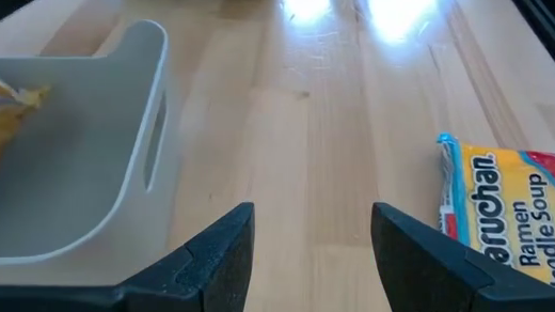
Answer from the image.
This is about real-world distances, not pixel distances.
### what is distance between point (482, 39) and point (122, 66)
No need to be exact.
Approximately 34 centimeters.

### what is distance between point (93, 39) and point (504, 259)
No need to be exact.
Approximately 36 centimeters.

### what is distance between point (57, 254) and point (543, 195)
No need to be exact.
Approximately 23 centimeters.

### Check which of point (122, 66) and point (504, 259) is farther from the camera.
Point (122, 66).

### What's the depth to point (93, 39)? No need to be exact.
Approximately 32 centimeters.

### I need to know which is nearer the camera, point (57, 254) or point (26, 43).
Point (57, 254).

### What distance separates point (482, 39) from the camera? No need to be exact.
Approximately 35 centimeters.

